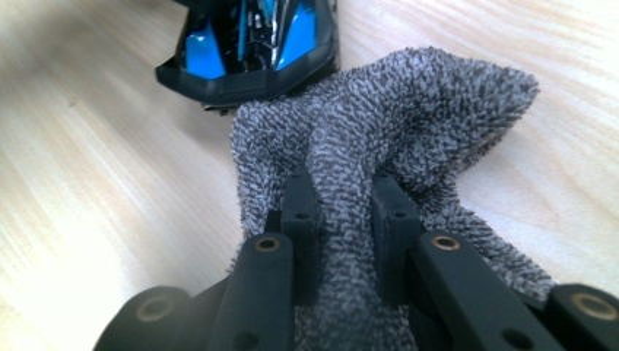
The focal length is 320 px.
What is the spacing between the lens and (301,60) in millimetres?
108

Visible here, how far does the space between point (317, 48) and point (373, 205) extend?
0.196 feet

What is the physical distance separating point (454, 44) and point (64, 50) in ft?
0.683

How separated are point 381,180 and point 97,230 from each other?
5.01 inches

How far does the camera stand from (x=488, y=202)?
0.115 metres

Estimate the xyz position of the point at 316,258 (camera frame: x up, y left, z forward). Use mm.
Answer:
(-19, -2, 73)

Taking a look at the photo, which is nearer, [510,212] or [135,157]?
[510,212]

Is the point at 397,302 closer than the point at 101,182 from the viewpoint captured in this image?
Yes

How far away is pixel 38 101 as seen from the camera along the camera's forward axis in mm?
171

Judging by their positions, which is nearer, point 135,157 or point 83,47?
point 135,157

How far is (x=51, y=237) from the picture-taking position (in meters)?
0.142

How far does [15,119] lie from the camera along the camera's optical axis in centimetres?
17.0

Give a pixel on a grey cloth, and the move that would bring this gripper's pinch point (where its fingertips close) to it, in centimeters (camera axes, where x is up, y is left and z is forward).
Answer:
(394, 146), offset (1.5, -1.6, -2.0)

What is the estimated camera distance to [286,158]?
0.325ft

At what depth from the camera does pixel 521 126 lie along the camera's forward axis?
121mm

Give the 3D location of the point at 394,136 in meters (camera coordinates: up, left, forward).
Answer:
(0.011, -0.025, 0.091)

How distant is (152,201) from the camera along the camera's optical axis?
139 millimetres

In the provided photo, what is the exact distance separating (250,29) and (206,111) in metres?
0.046
